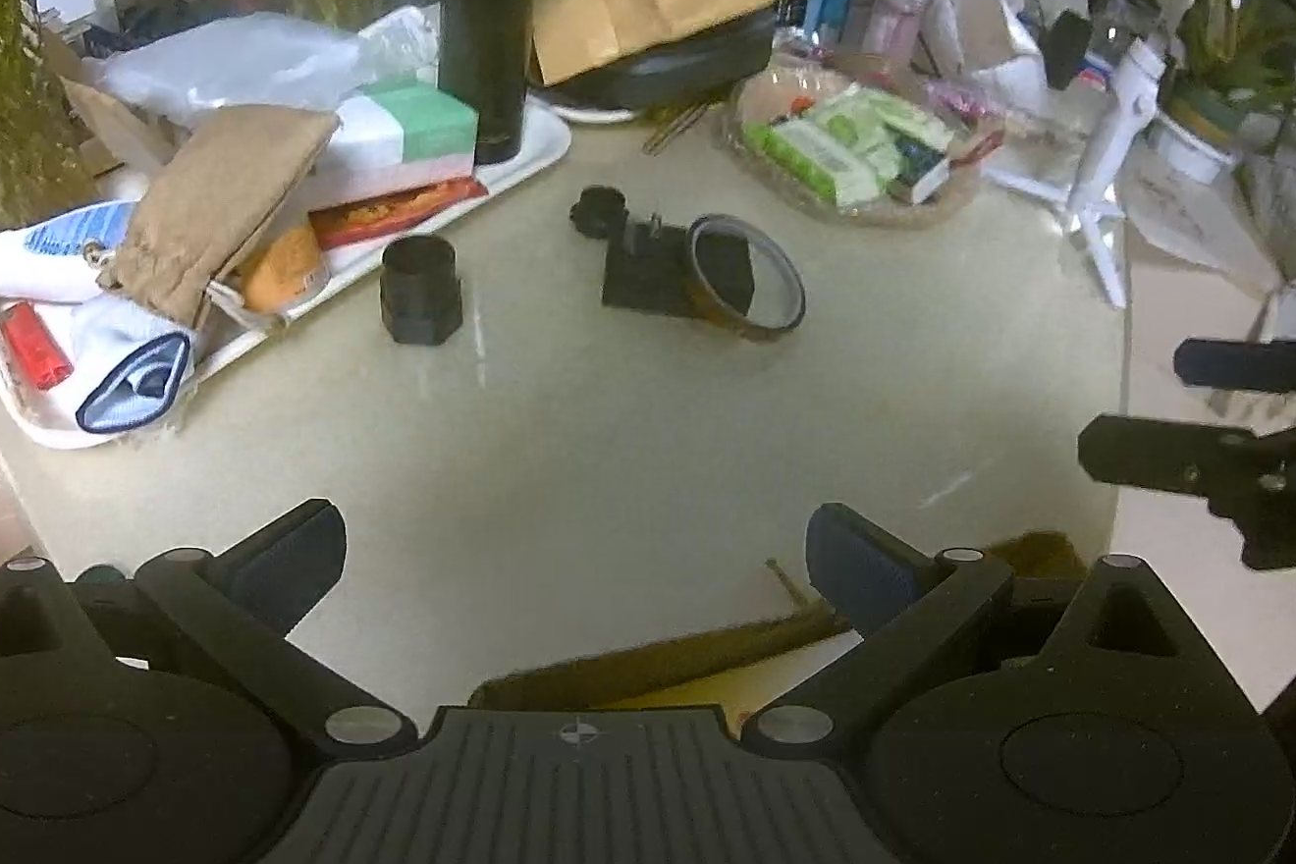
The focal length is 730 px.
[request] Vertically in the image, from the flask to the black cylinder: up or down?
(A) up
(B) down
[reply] B
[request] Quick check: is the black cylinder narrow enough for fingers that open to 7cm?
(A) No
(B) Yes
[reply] B
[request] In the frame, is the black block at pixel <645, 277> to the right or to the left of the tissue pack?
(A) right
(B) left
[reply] A
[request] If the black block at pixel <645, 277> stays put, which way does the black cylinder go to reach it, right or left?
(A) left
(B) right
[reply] B
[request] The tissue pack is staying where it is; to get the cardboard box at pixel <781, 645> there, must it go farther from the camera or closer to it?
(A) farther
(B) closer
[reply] A
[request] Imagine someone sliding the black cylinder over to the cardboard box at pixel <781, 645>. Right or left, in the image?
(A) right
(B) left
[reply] A
